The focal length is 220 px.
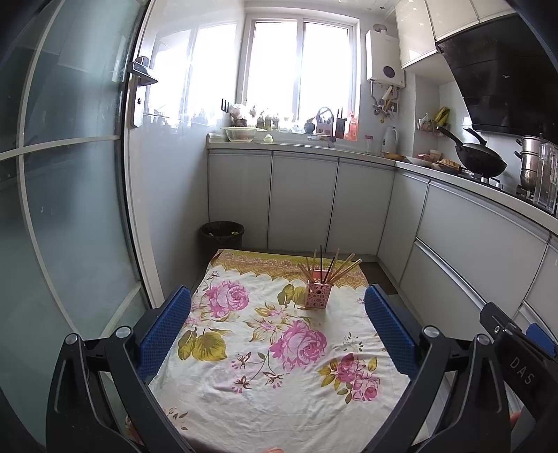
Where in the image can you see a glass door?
[70,209]

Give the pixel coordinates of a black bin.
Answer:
[222,233]

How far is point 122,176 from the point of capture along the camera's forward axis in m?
0.374

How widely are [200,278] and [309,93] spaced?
1.765 metres

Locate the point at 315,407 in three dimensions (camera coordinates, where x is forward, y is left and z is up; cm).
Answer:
(32.9, -7.6, -37.9)

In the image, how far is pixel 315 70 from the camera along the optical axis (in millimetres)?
1580

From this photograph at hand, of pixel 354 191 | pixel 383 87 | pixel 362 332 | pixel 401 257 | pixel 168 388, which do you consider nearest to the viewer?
pixel 168 388

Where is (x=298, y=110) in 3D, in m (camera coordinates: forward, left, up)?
(1.731, -0.173, 1.058)

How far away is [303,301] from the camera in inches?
26.64

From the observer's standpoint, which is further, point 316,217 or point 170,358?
point 316,217

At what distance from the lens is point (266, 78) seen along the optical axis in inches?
64.50

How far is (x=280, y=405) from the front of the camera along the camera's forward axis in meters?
0.334

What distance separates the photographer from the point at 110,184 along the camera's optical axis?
13.51 inches

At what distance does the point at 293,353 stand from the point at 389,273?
1091 millimetres

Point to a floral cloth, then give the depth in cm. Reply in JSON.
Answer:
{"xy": [279, 348], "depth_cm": 49.1}

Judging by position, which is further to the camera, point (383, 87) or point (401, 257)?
point (383, 87)

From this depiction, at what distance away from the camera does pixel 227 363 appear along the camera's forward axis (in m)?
0.427

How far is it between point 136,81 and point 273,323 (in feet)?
2.376

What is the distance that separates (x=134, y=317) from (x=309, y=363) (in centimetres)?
46.0

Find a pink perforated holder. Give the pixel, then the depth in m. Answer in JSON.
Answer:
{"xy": [318, 295], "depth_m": 0.627}

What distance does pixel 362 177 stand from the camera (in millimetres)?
1279
